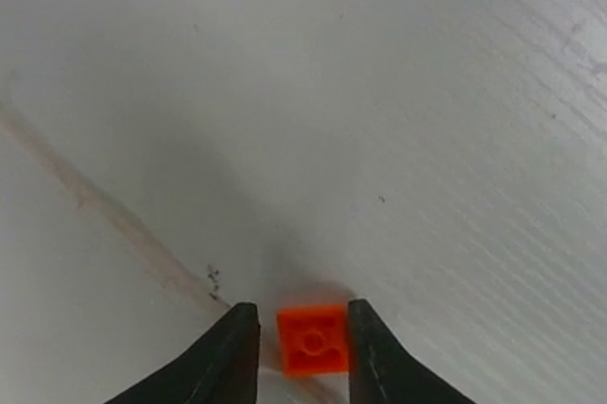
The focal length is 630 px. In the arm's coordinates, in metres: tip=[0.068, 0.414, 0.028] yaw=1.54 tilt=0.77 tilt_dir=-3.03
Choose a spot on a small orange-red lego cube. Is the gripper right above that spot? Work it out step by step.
Small orange-red lego cube: at (312, 331)
Where the gripper would land: (302, 314)
Offset right in the picture: about 0.003 m
Offset up in the picture: about -0.004 m
Picture right, in the arm's axes = (cos(yaw), sin(yaw)) = (cos(1.54), sin(1.54)) = (0.031, 1.000)
Picture up, in the arm's axes = (-sin(yaw), cos(yaw)) = (-1.000, 0.031)
Move = offset right * picture right + offset up * picture up = 0.003 * (0.031, 1.000) + (-0.004) * (-1.000, 0.031) = (0.004, 0.003) m
Target = tip + move = (0.068, 0.414) + (0.004, 0.003) = (0.072, 0.417) m
Length of the move = sqrt(0.004^2 + 0.003^2) = 0.005 m
Lined up (within 0.02 m)? 0.005 < 0.02, so yes
